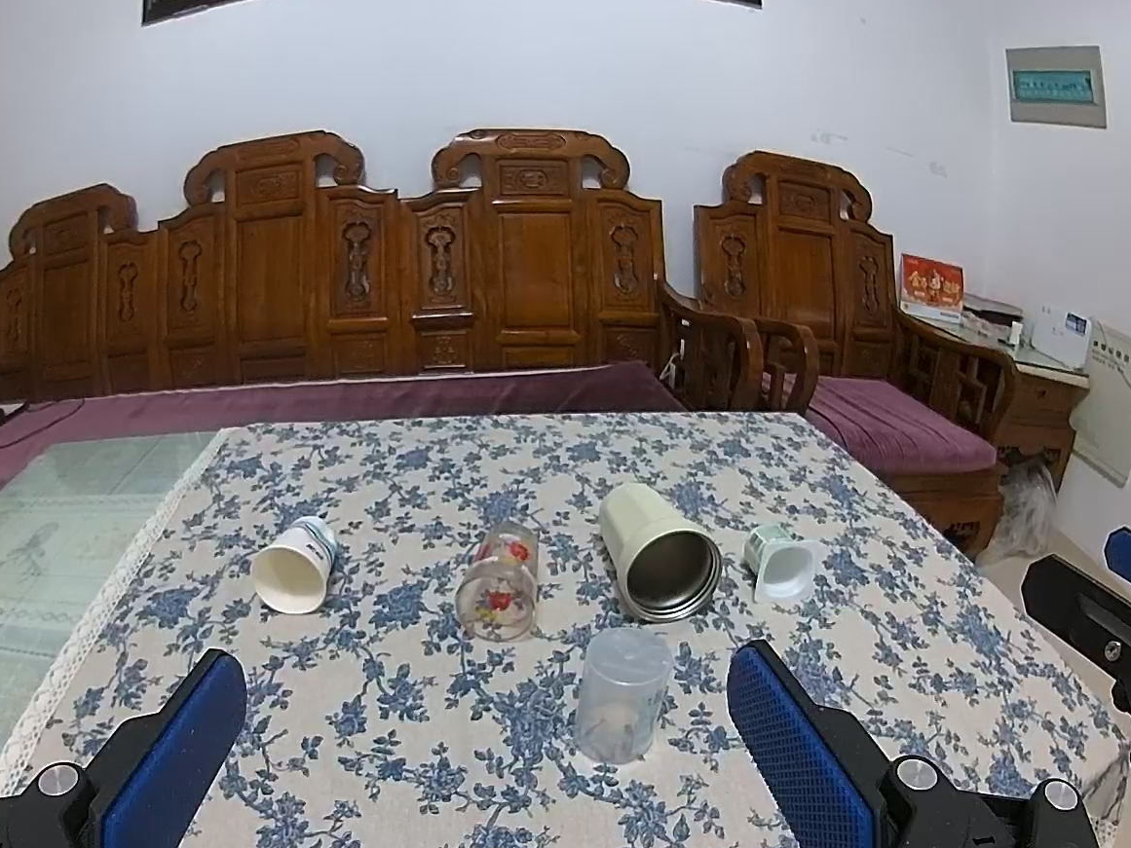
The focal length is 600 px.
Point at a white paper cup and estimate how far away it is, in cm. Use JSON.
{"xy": [293, 566], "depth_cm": 50.3}
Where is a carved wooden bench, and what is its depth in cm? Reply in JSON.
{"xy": [394, 288], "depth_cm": 150.0}
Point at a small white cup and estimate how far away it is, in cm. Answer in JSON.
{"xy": [775, 566], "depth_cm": 51.2}
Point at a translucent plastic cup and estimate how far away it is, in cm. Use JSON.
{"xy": [622, 709], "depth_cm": 34.4}
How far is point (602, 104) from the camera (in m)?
1.382
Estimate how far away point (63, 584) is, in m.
0.537
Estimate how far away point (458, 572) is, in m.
0.577
